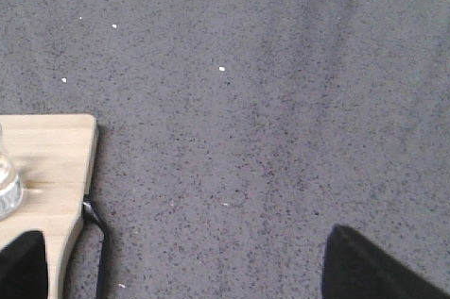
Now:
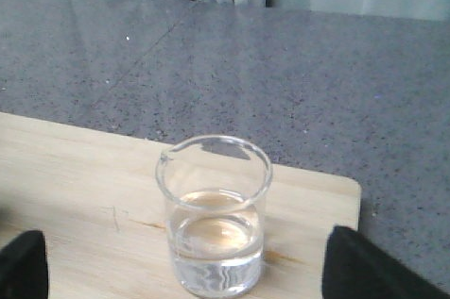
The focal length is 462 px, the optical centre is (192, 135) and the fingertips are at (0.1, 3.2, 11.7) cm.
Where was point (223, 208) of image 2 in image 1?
out of view
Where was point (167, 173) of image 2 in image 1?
out of view
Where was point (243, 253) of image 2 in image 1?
[2, 186]
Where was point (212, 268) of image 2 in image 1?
out of view
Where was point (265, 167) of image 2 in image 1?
out of view
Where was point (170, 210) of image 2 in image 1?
out of view
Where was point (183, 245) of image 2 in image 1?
out of view
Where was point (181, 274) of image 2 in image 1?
out of view
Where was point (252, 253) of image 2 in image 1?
[8, 184]
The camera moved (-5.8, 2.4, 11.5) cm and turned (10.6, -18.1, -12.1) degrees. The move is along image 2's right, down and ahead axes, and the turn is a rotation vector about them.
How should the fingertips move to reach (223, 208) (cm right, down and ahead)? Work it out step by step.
In image 1: out of view, so can't triangulate
Depth by eye ≈ 18.6 cm
Right of the camera = (x − centre x) × depth / focal length = (223 − 192) × 18.6 / 462 = 1.2 cm
Down from the camera = (y − centre y) × depth / focal length = (208 − 135) × 18.6 / 462 = 2.9 cm
From the fingertips = (right, down, depth) − fingertips = (1.2, 2.9, 18.6) − (0.1, 3.2, 11.7) = (1.1, -0.3, 6.9) cm
Between the fingers? no
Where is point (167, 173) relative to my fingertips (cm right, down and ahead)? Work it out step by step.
In image 1: out of view, so can't triangulate
Depth by eye ≈ 20.3 cm
Right of the camera = (x − centre x) × depth / focal length = (167 − 192) × 20.3 / 462 = -1.1 cm
Down from the camera = (y − centre y) × depth / focal length = (173 − 135) × 20.3 / 462 = 1.7 cm
From the fingertips = (right, down, depth) − fingertips = (-1.1, 1.7, 20.3) − (0.1, 3.2, 11.7) = (-1.2, -1.5, 8.6) cm
Between the fingers? no
